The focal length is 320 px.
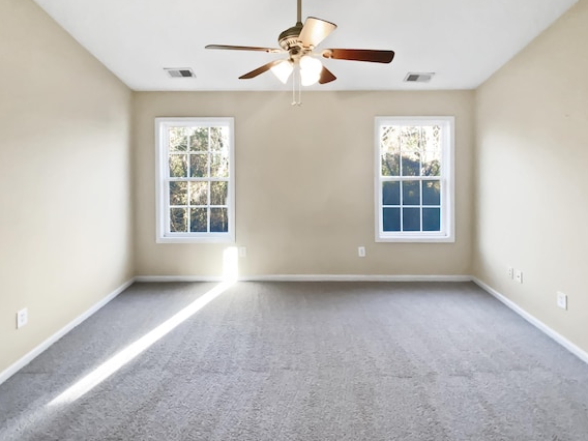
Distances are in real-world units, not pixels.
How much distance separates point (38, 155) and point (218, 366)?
2.07 m

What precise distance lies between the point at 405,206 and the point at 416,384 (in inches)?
109

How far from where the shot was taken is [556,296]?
2.66 m

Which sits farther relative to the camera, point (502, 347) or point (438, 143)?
point (438, 143)

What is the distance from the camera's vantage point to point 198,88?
4.15 metres

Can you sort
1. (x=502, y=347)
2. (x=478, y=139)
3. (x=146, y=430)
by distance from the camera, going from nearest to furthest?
(x=146, y=430)
(x=502, y=347)
(x=478, y=139)

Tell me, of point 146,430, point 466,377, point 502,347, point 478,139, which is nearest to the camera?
point 146,430

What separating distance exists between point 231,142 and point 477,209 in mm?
3292

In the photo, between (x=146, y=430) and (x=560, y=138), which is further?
(x=560, y=138)

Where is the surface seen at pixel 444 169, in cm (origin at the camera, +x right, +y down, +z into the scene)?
(202, -69, 431)

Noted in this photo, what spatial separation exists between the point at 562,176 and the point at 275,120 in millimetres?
3057

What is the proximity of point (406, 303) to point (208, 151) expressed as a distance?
3114mm

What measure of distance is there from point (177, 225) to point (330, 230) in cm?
209

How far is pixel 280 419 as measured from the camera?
67.6 inches

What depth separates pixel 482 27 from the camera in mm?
2724

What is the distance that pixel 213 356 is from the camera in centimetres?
239

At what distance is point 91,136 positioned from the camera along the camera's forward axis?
3227 mm

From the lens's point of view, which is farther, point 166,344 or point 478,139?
point 478,139

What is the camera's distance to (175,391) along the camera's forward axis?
1.96 m

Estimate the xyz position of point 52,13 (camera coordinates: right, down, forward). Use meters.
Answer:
(-1.91, -1.63, 2.55)

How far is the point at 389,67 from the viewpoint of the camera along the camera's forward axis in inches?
139

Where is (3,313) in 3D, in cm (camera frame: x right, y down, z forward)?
(-190, 61, 214)

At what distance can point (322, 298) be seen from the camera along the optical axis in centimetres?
364
